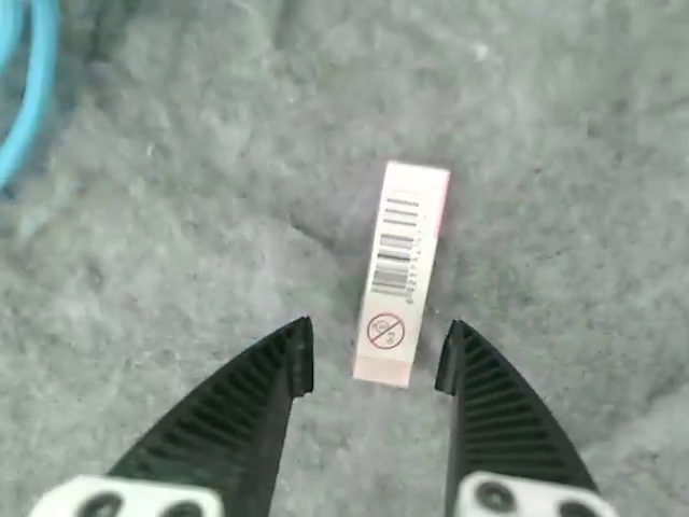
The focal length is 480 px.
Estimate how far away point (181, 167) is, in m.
0.131
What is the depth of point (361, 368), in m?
0.130
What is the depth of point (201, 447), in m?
0.084
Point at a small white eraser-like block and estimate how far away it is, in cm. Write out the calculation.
Location: (415, 191)
Edges: (378, 381), (419, 165)
Apparent span = √((419 − 378)² + (381 − 165)²) = 220 px
True span ≈ 5.8 cm
Distance from the camera = focal length × true span ÷ apparent span = 480 × 5.8 ÷ 220 = 12.7 cm
